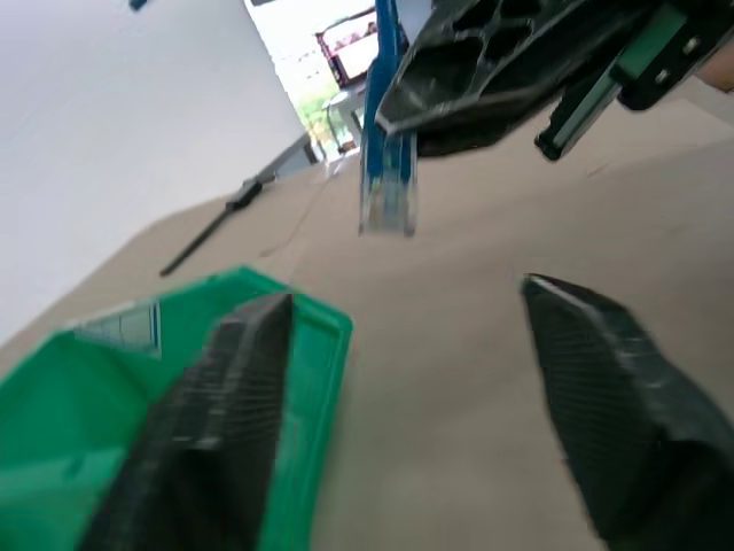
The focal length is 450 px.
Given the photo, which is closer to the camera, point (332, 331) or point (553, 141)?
point (553, 141)

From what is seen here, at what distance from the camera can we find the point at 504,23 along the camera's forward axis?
8.8 cm

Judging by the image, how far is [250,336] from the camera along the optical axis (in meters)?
0.075

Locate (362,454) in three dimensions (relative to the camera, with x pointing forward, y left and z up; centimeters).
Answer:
(19.0, 0.2, -7.4)

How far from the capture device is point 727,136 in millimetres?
273

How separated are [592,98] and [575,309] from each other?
0.050 metres

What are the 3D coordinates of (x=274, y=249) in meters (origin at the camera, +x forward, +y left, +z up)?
(0.450, 0.092, 0.027)

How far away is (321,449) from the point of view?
0.172 meters

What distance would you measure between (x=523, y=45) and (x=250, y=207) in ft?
1.896

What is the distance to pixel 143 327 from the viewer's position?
23.8cm

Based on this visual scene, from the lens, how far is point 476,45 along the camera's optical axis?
8.9 centimetres

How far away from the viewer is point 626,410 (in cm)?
6.3

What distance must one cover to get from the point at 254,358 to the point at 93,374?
0.237 m

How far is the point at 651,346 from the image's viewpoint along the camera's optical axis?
0.068m

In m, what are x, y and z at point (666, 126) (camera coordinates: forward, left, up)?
(0.314, -0.211, 0.106)

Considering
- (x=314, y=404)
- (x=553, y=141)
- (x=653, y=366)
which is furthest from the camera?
(x=314, y=404)

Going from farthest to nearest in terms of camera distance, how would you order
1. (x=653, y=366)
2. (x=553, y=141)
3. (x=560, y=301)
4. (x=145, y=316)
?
(x=145, y=316) → (x=553, y=141) → (x=560, y=301) → (x=653, y=366)

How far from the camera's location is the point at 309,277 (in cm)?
36.2

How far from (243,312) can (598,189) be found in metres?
0.268

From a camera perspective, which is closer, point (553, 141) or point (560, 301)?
point (560, 301)

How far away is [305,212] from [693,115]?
0.357 m

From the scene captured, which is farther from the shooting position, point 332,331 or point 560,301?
point 332,331
